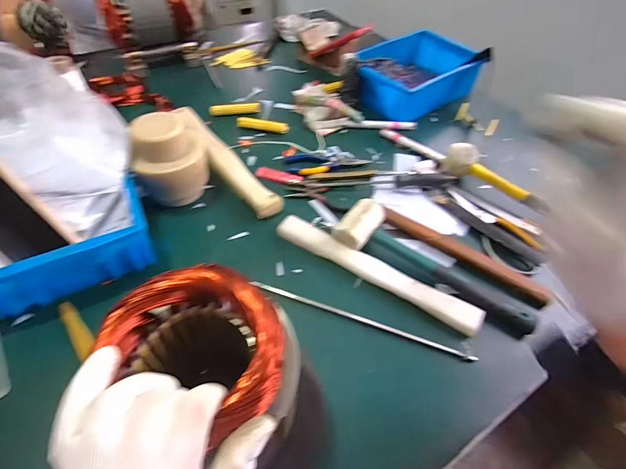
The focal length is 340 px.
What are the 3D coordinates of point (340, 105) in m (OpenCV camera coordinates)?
(0.058, -0.270, 0.713)

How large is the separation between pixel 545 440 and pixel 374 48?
1.34 meters

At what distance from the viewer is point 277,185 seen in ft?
1.95

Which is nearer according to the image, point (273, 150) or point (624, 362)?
point (624, 362)

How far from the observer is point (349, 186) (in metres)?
0.60

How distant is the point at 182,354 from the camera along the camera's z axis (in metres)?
0.32

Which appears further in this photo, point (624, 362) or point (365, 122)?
point (365, 122)

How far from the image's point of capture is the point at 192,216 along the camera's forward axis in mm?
550

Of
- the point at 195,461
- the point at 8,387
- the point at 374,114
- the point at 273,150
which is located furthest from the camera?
the point at 374,114

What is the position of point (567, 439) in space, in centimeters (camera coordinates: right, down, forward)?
(81.9, 66.1, 109.7)

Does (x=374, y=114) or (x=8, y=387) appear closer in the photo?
(x=8, y=387)

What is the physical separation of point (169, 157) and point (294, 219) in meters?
0.20

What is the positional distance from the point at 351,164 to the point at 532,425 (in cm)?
114.8

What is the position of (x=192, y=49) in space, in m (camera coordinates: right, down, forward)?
(-0.322, -0.493, 0.910)

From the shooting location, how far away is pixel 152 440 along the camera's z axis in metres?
0.18

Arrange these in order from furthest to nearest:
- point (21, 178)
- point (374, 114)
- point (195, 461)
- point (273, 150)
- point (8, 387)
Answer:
point (374, 114) > point (273, 150) > point (21, 178) > point (8, 387) > point (195, 461)

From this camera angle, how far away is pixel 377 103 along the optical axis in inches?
30.01

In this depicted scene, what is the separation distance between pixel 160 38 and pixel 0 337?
75.1cm

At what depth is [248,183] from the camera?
21.64 inches

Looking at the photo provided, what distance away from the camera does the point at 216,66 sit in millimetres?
883

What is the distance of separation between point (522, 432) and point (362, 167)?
1.14 meters

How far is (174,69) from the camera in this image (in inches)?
34.32

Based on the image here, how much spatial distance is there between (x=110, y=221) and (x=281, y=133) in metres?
0.37
